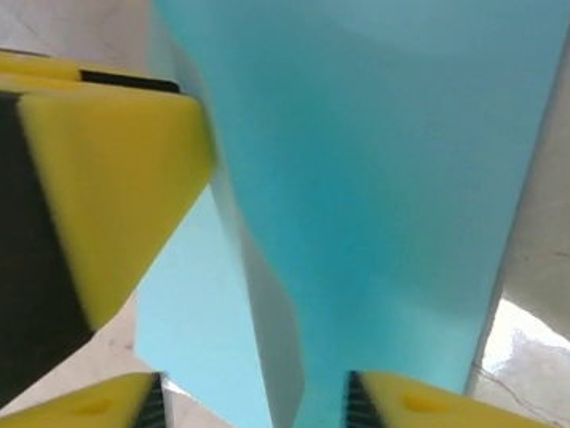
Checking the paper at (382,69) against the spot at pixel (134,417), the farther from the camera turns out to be the paper at (382,69).
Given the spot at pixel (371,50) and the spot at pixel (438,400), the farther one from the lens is the spot at pixel (371,50).
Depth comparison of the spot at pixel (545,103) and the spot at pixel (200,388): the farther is the spot at pixel (200,388).
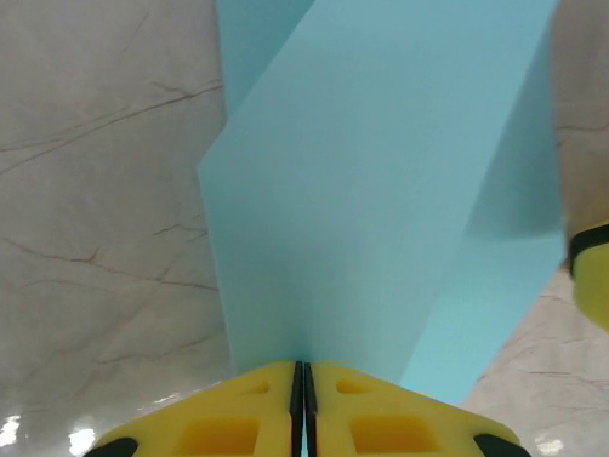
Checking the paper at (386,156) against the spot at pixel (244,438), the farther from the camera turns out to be the paper at (386,156).
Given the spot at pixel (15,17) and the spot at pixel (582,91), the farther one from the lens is the spot at pixel (582,91).
